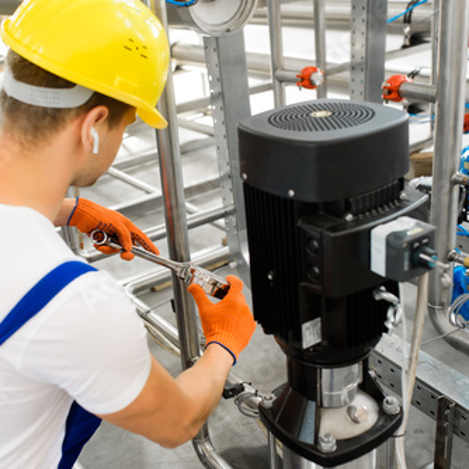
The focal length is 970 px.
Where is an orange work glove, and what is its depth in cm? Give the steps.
Location: (226, 318)
Opposite edges: (195, 284), (238, 360)
Apparent span = sqrt((238 - 195)**2 + (360 - 284)**2) = 87 px
True span ~ 14.3 cm
Depth = focal length * true span / apparent span = 970 * 14.3 / 87 = 159.4 cm
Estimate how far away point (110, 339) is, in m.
1.266
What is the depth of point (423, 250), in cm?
128.6
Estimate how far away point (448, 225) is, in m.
2.206
